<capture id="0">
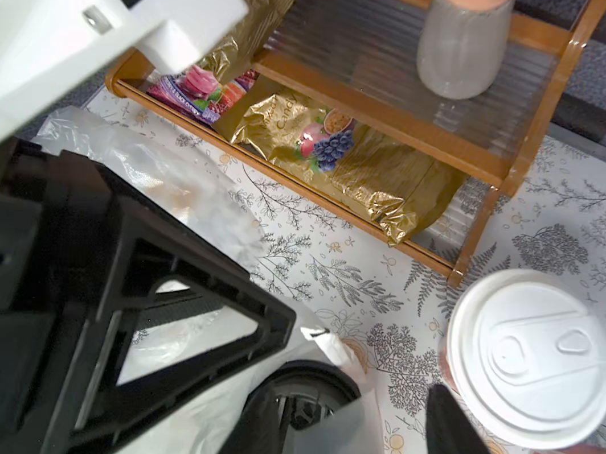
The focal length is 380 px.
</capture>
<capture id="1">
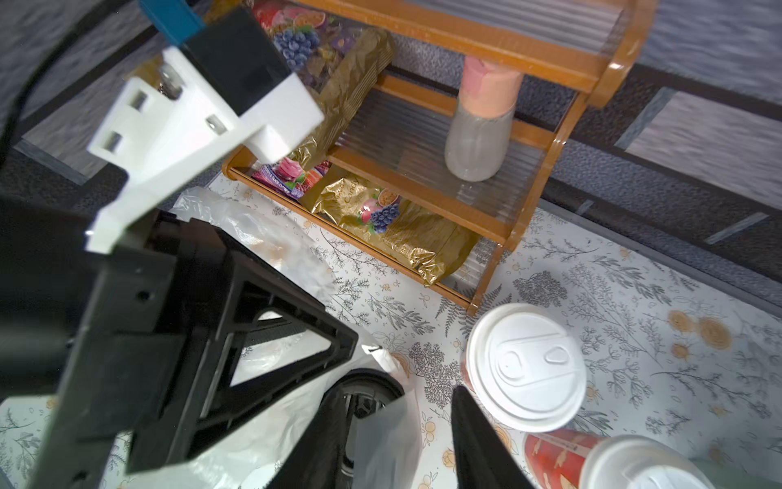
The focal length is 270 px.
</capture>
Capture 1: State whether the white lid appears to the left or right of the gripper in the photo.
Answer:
Right
